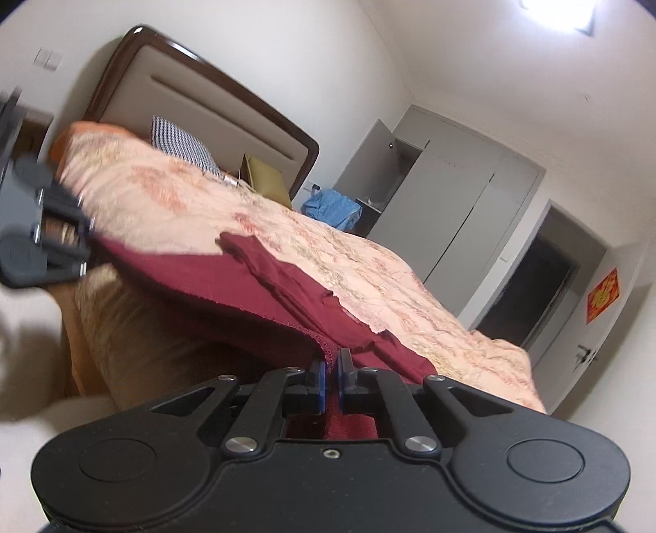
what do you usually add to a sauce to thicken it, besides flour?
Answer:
cornstarch slurry
Compute the depth of the padded headboard at (213, 110) in camera coordinates. Answer in meters.
Answer:
approx. 1.59 meters
Now find how far the checked pillow at (184, 149) is from the padded headboard at (213, 110). Answer in meters.
Answer:
approx. 0.56 meters
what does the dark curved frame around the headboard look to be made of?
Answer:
It looks like dark polished wood.
Does the checked pillow at (184, 149) lie beyond 0.6 meters of the camera? Write 1 for yes and 0 for no.
Answer:
1
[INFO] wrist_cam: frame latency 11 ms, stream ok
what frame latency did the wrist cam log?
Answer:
11 ms
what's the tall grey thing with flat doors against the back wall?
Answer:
a wardrobe
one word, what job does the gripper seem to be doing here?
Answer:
folding
